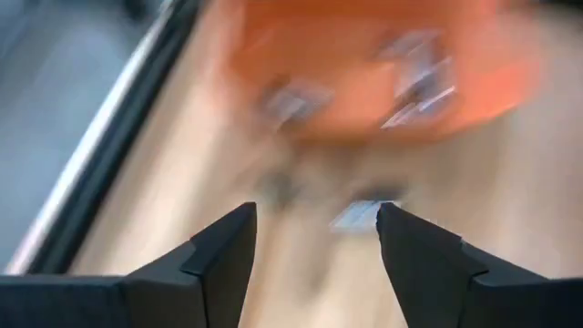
Left or right of the claw is the orange bin at pixel (x=364, y=82)? Answer: Right.
For the tool to point directly at the orange bin at pixel (x=364, y=82), does it move up or down in the camera picture? Answer: Up.
Along the approach vector, what's the offset from the TCP to the orange bin at pixel (x=364, y=82), in mm? Roughly is fine. Answer: 181 millimeters.
